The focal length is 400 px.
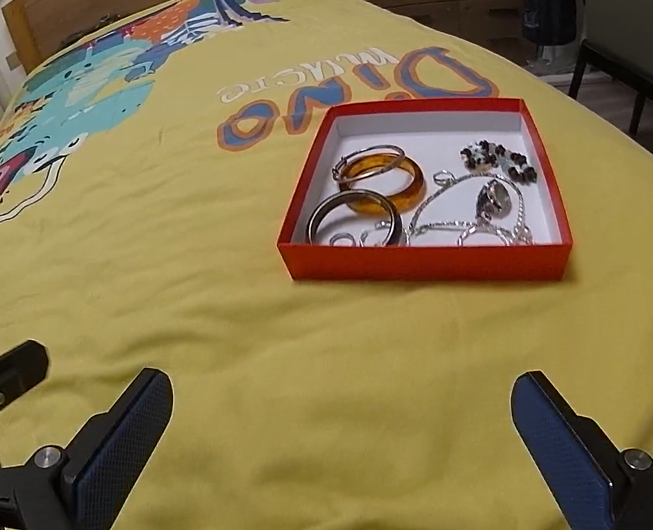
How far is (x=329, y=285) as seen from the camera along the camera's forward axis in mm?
288

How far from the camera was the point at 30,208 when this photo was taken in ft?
1.57

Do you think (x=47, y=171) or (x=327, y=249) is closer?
(x=327, y=249)

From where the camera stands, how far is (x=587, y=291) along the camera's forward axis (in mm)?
230

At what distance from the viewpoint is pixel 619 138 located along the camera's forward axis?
0.35 meters

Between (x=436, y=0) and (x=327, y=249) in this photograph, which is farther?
(x=436, y=0)

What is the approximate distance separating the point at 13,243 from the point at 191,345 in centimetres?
38.5

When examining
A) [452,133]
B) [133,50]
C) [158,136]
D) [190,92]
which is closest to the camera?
[452,133]

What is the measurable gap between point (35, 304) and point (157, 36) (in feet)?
3.95

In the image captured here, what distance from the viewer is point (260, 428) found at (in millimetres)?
213

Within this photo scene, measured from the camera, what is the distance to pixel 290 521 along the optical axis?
17.3 cm

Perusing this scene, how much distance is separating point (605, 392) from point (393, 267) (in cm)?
16.2

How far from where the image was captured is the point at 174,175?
0.43 metres

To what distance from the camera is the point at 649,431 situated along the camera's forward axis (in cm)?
16.1

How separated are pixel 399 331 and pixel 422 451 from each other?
0.257 ft

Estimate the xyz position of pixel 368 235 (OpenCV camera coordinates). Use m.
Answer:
(0.033, -0.023, 0.317)

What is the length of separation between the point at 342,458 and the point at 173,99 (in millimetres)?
648

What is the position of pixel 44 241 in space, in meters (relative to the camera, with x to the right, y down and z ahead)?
(-0.355, -0.028, 0.411)

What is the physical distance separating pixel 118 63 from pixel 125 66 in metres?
0.10

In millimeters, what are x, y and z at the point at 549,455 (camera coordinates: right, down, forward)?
(53, 46, 78)

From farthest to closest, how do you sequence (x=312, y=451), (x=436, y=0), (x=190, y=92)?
(x=436, y=0) > (x=190, y=92) > (x=312, y=451)

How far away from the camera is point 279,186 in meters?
0.38

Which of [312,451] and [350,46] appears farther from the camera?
[350,46]
